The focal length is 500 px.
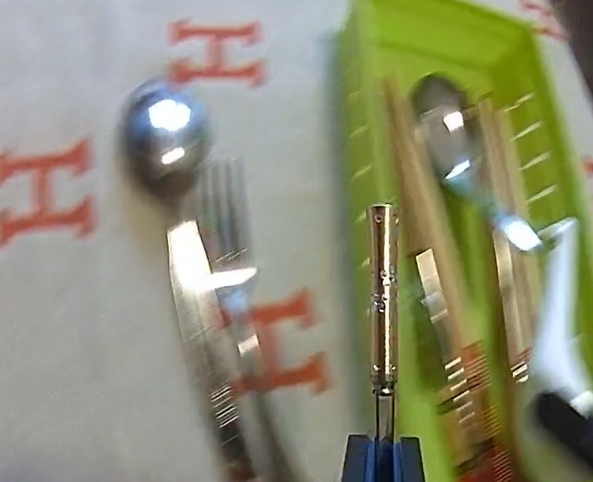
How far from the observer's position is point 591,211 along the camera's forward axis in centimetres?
29.9

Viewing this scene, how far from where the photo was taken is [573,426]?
6.00 inches

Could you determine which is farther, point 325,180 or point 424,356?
point 325,180

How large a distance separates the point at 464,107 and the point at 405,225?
0.082 metres

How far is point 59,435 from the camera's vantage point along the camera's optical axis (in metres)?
0.176

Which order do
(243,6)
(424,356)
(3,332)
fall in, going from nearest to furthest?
(3,332) → (424,356) → (243,6)

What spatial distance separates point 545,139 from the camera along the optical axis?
0.833 ft

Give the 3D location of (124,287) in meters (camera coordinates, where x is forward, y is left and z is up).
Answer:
(0.202, 0.073, -0.018)

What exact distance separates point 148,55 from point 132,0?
43 mm

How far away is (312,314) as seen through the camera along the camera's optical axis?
221mm

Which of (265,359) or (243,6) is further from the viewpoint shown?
(243,6)

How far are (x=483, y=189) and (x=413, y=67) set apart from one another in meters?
0.086

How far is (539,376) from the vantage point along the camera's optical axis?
173 mm

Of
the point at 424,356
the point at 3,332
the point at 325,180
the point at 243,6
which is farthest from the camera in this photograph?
the point at 243,6

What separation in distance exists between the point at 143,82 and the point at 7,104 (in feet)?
0.230

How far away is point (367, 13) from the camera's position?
0.227m

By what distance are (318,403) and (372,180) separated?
0.098 m

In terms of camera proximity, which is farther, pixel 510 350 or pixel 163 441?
pixel 510 350

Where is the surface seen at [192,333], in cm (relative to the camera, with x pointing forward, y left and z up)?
(20.4, 4.4, -3.7)

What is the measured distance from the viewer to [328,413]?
0.208m

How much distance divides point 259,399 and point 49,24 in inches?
8.73

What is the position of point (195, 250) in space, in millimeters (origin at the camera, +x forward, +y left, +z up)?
(213, 43, -3)

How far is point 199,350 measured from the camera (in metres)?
0.201
